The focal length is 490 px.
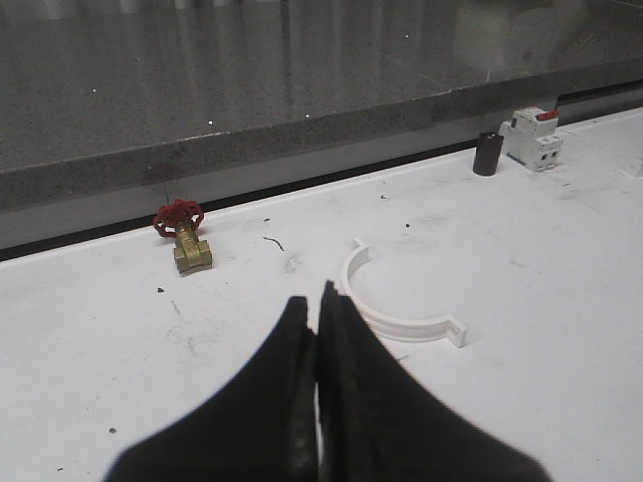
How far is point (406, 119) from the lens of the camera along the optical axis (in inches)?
24.78

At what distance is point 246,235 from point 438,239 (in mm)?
211

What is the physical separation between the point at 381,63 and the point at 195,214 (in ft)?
1.226

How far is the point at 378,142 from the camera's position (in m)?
0.643

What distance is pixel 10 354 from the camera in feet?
1.336

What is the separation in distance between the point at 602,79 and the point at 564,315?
46.4 centimetres

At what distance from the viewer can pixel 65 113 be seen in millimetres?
576

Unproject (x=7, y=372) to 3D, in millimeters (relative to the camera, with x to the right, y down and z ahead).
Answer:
(-249, 121, 393)

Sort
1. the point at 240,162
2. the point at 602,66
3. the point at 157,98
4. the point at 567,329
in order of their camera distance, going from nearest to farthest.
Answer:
the point at 567,329
the point at 240,162
the point at 157,98
the point at 602,66

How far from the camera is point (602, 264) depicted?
50.0cm

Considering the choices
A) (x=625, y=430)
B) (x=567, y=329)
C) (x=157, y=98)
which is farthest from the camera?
(x=157, y=98)

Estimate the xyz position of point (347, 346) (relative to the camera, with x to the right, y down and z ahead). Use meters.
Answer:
(0.005, 0.024, 0.094)

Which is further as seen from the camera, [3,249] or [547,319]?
[3,249]

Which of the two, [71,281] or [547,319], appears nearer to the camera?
[547,319]

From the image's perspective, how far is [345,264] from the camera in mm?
474

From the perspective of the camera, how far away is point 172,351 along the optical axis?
1.343ft

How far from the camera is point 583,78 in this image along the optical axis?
0.721m

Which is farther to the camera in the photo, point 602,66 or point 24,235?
point 602,66

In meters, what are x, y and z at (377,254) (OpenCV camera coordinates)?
(0.058, 0.038, 0.516)

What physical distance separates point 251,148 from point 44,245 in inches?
9.50

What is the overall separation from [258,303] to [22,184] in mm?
255

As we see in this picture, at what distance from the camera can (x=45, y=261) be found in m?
0.505

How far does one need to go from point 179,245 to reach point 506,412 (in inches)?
12.87
